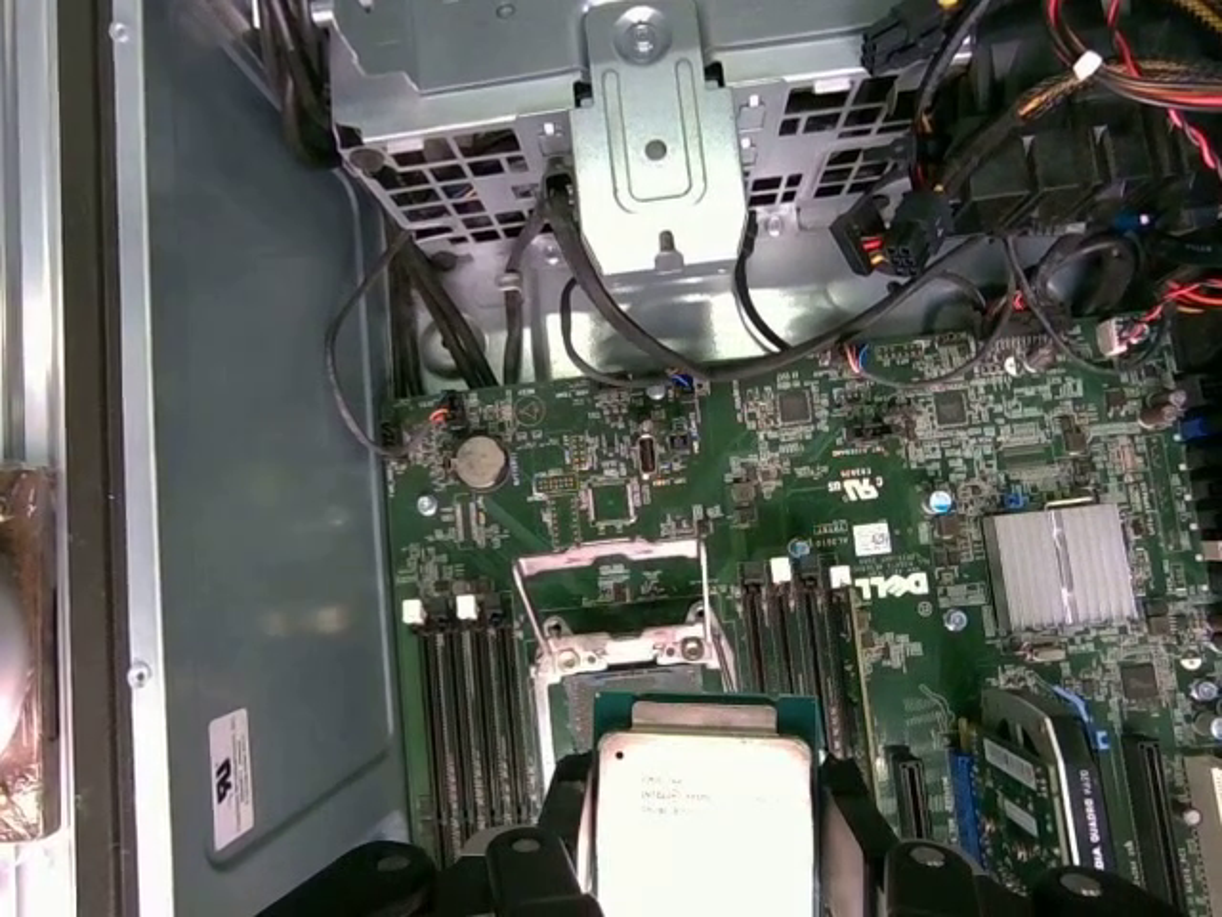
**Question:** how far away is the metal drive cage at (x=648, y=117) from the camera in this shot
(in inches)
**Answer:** 8.7

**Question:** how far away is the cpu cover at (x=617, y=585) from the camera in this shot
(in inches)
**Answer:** 11.4

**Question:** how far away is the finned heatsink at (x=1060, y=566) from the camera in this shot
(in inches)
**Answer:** 10.5

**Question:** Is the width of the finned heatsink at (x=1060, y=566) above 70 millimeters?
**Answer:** No

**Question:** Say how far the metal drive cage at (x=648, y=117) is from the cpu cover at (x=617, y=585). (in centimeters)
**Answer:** 16.2

